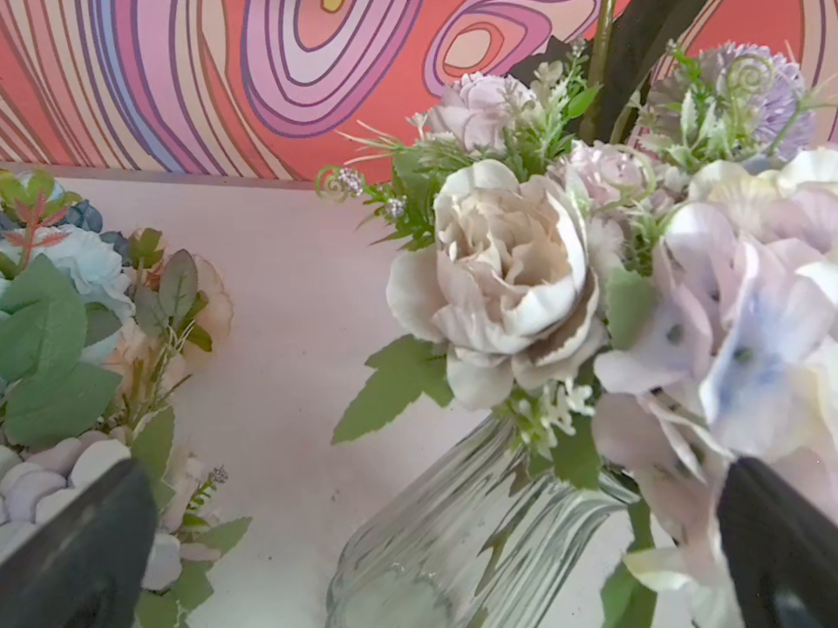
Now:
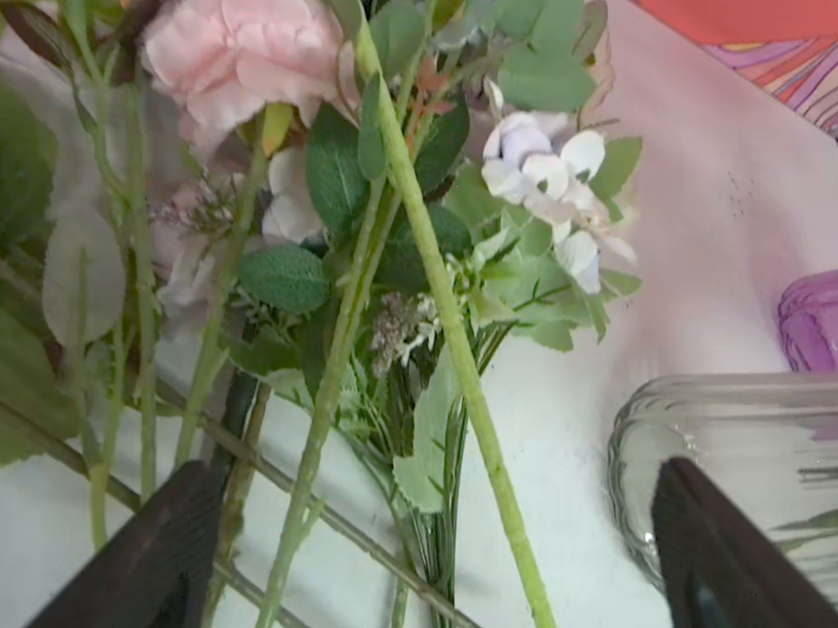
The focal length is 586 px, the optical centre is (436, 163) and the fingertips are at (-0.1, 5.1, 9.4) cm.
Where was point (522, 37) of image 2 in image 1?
[28, 374]
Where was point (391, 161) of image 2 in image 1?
out of view
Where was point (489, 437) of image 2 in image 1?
out of view
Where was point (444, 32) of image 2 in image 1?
out of view
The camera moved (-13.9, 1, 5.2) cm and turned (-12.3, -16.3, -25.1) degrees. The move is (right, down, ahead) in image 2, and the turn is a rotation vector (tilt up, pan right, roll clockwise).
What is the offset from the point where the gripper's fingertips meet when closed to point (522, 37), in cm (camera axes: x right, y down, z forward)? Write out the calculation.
In image 1: (28, 374)
Lens distortion: small
Corrected for the turn = (28, 374) rotated by (12.3, 16.3, 25.1) degrees = (225, 97)
Disparity in x = 225 - 522 = -297 px
Pixels from centre = 225 - 436 = -211 px
Depth = (focal length × move right - pixels from centre × move ahead) / disparity = (586 × (-13.9) - (-211) × 5.2) / (-297) = (-8145.4 - (-1097.2)) / (-297) = -7048.2 / (-297) = 23.7 cm
Right of the camera ≈ 3.5 cm
Down from the camera ≈ -4.8 cm
From the fingertips = (right, down, depth) - fingertips = (3.5, -4.8, 23.7) - (-0.1, 5.1, 9.4) = (3.6, -9.9, 14.3) cm
Would closing now pinch that exact spot? no
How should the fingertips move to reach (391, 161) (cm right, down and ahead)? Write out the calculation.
In image 1: out of view, so can't triangulate
Estimated depth ≈ 19.3 cm
Right of the camera = (x - centre x) × depth / focal length = (391 - 436) × 19.3 / 586 = -1.5 cm
Down from the camera = (y - centre y) × depth / focal length = (161 - 163) × 19.3 / 586 = -0.1 cm
From the fingertips = (right, down, depth) - fingertips = (-1.5, -0.1, 19.3) - (-0.1, 5.1, 9.4) = (-1.4, -5.2, 9.9) cm
Would closing now pinch that exact spot? no
